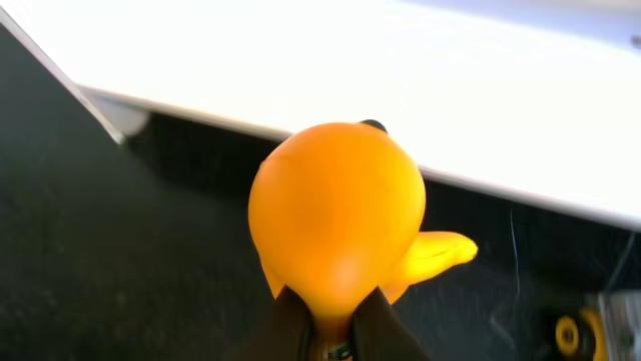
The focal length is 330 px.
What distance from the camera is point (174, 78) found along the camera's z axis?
0.251m

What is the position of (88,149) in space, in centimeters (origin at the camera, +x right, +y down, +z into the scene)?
(-23.0, -3.2, 32.9)

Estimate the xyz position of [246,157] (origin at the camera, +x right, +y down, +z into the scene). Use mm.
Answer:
(-66, -23, 323)

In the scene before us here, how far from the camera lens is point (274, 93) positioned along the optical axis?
243mm

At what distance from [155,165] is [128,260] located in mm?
94

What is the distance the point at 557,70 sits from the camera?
253mm

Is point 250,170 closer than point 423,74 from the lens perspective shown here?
No

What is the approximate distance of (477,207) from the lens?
298mm

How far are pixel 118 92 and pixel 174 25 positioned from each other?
0.266 feet

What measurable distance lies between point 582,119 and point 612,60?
0.244ft

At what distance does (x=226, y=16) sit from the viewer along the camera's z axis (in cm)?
28.3

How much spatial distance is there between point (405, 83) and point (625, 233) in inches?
9.60

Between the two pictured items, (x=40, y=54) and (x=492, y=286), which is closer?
(x=40, y=54)

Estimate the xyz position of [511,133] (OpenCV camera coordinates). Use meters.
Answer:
(0.139, -0.033, 0.226)

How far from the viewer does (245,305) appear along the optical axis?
260mm

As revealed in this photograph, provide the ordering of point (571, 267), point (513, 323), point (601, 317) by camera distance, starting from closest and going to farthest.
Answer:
point (601, 317)
point (513, 323)
point (571, 267)

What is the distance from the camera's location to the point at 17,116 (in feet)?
1.144

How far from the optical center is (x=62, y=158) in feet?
1.064

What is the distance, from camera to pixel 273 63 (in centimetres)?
25.7

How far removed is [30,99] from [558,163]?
507 mm

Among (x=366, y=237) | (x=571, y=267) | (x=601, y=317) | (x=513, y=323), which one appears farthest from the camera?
(x=571, y=267)

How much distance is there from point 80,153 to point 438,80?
345 mm

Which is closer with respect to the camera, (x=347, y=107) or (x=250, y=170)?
(x=347, y=107)
